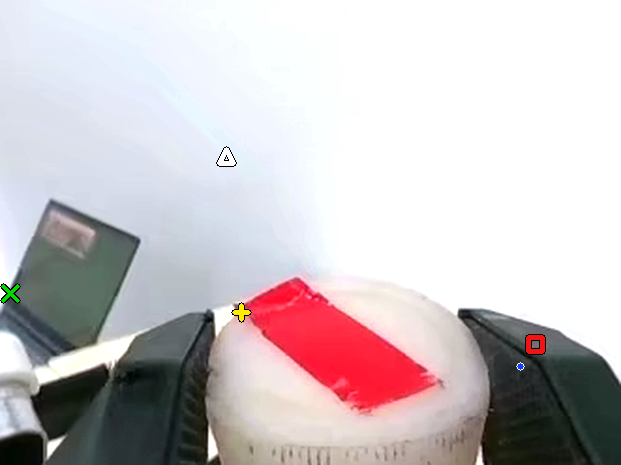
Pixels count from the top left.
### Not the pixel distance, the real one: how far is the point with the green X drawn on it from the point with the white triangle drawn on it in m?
0.345 meters

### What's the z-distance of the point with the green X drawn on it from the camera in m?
0.972 meters

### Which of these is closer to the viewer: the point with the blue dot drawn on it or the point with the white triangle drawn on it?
the point with the blue dot drawn on it

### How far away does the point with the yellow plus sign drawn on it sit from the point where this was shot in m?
0.101 meters

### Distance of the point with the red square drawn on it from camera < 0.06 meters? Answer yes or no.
no

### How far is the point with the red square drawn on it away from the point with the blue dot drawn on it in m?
0.003 meters

